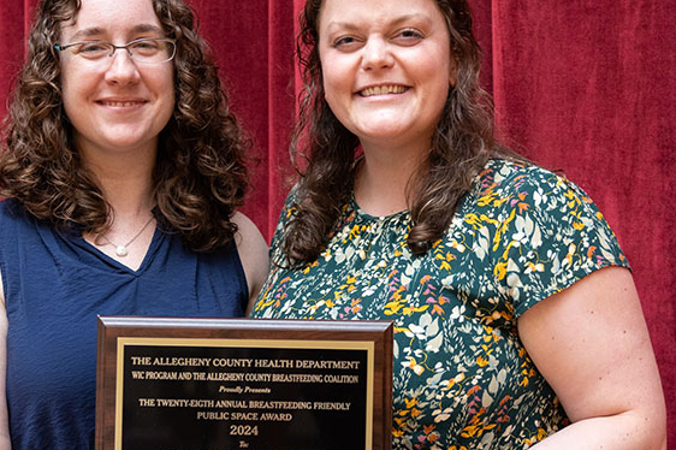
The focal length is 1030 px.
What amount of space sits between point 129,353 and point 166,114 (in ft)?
1.65

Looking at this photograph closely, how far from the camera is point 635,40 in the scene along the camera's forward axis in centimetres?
185

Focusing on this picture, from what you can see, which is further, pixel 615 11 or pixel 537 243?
pixel 615 11

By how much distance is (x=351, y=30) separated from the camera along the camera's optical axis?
4.99 ft

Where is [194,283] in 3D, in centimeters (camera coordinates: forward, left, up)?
(164, 23, -9)

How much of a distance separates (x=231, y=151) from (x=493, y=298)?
0.60 meters

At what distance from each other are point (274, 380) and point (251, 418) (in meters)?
0.06

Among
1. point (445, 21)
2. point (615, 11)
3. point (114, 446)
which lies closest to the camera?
point (114, 446)

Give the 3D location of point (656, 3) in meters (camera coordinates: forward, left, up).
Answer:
(1.84, -0.55, 0.39)

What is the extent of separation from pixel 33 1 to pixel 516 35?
3.40ft

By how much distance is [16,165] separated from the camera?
5.23 ft

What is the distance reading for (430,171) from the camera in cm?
153

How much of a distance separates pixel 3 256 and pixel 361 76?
0.60m

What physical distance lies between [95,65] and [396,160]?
49cm

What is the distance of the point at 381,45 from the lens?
149 cm

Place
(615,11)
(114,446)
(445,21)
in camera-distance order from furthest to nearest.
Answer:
(615,11), (445,21), (114,446)

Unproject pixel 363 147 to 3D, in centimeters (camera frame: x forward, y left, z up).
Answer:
(163, -4, 12)

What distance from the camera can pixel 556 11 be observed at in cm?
188

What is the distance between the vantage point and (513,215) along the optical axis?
1406 mm

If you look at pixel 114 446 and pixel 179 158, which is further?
pixel 179 158

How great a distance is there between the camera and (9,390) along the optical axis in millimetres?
1495

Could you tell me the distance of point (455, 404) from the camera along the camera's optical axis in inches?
54.4

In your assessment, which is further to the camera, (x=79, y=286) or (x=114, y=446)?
(x=79, y=286)
